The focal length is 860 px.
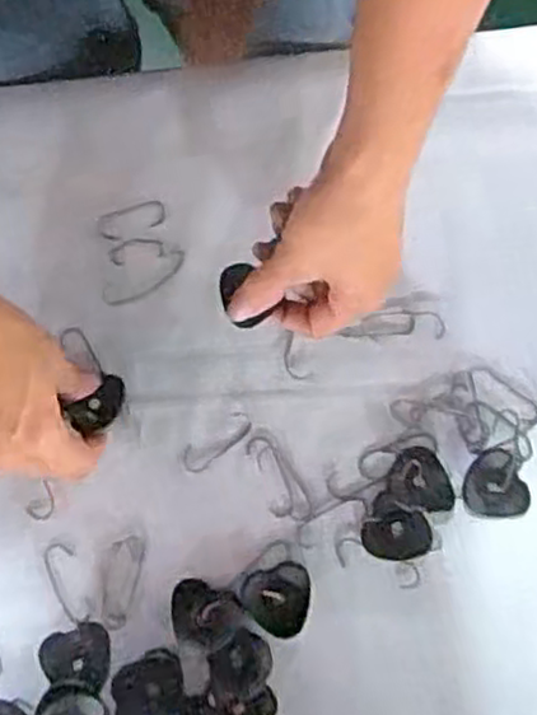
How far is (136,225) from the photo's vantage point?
0.49 m

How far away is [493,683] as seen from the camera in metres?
0.50

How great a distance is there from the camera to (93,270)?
1.596ft

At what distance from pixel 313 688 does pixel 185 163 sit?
28.8 cm

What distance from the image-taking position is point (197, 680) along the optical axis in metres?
0.48

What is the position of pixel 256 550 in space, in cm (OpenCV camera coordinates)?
(-0.8, 9.9, 49.0)

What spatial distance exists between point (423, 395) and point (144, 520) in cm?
16.8

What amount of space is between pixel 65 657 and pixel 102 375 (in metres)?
0.14

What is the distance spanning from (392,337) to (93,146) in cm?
20.4

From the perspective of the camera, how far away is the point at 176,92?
0.49m

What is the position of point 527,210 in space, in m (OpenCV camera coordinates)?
(0.147, -0.086, 0.499)

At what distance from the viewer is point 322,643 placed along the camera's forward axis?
490 mm

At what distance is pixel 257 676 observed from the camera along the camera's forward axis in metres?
0.48

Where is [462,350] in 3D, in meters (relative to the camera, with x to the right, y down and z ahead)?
(0.108, -0.007, 0.505)

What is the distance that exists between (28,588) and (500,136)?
0.36 meters

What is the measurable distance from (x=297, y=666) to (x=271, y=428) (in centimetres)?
11.9

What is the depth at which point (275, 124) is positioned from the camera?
1.641 ft

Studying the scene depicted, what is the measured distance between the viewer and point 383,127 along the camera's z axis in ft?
1.16
